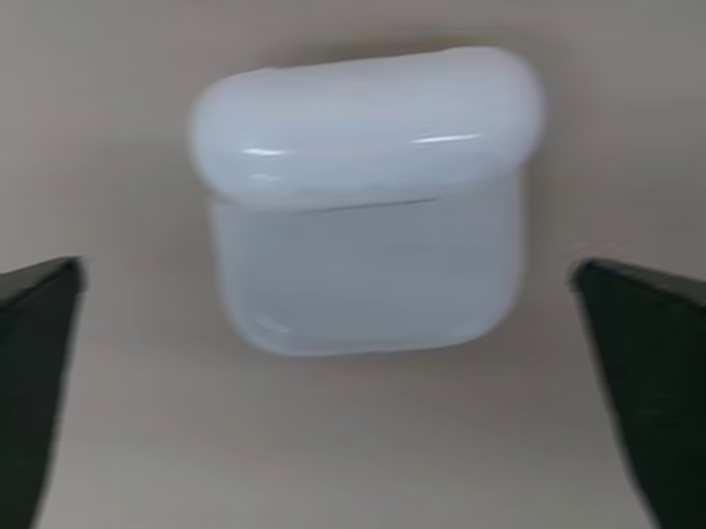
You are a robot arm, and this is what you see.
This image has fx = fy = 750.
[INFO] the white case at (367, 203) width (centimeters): 5.0
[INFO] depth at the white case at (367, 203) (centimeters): 11.1
